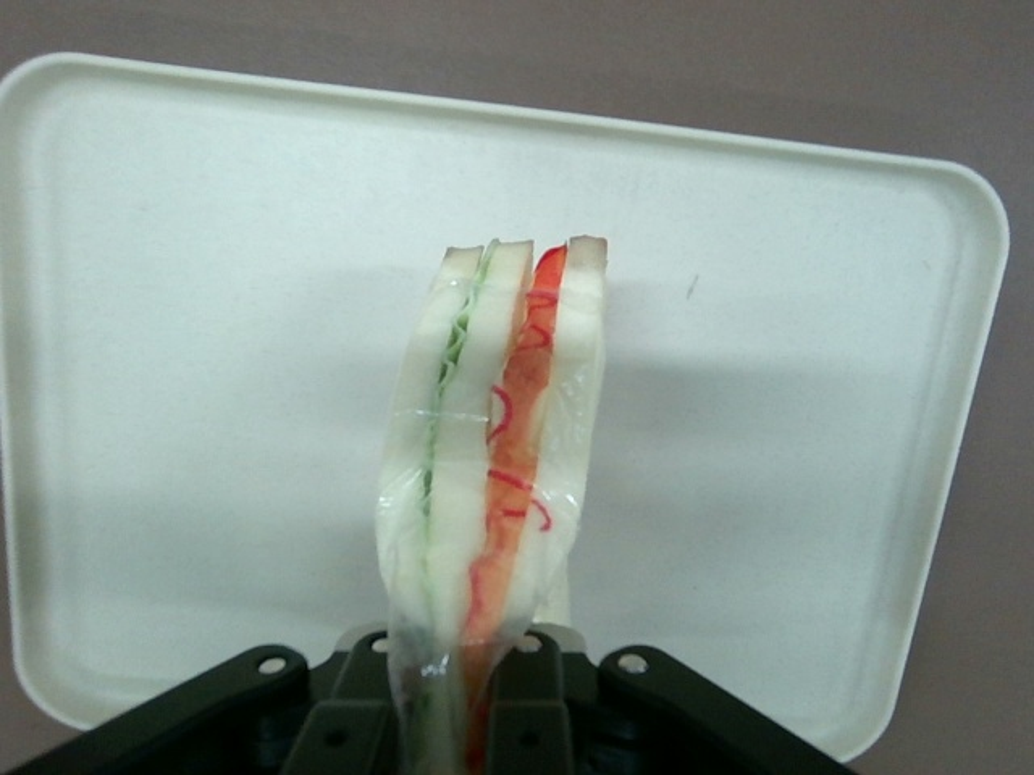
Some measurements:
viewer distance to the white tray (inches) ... 9.4
